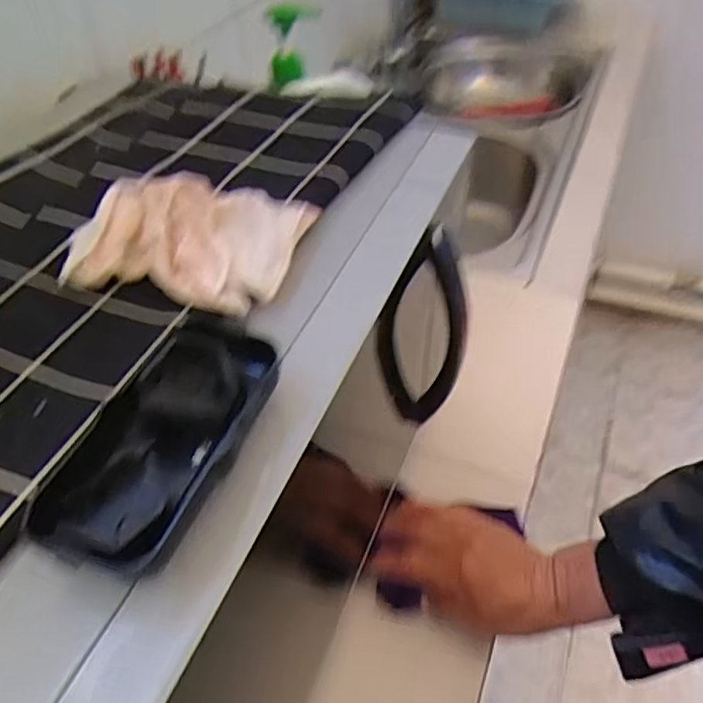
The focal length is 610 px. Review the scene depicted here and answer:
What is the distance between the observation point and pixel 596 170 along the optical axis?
0.875m

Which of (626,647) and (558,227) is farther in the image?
(558,227)

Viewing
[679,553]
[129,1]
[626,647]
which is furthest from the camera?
[129,1]

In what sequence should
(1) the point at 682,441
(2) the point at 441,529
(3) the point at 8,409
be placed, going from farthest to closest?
(1) the point at 682,441
(2) the point at 441,529
(3) the point at 8,409

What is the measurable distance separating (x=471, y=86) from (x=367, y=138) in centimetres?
101.9

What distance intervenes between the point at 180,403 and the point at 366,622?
484mm

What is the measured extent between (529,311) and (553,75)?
2.601 ft

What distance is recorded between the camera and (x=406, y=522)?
487mm

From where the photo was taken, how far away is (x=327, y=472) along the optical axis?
0.510m

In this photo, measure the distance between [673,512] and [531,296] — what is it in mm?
395

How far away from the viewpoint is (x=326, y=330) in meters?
0.427

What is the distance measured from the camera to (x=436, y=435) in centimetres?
57.1

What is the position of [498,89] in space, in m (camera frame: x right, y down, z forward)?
(0.313, -0.557, 1.285)

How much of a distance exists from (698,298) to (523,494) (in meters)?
1.302

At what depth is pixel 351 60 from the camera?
1.200 metres

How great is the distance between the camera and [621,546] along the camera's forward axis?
40.0 cm

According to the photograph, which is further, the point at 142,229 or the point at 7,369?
the point at 142,229

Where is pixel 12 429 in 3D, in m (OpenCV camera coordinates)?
(-0.142, 0.033, 0.254)

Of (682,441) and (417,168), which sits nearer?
(417,168)

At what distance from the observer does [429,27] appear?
56.85 inches

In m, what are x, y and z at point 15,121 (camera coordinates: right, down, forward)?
(-0.393, -0.269, 0.708)

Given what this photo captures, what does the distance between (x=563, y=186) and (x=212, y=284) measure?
0.754 meters

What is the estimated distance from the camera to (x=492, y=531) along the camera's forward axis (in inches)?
18.58
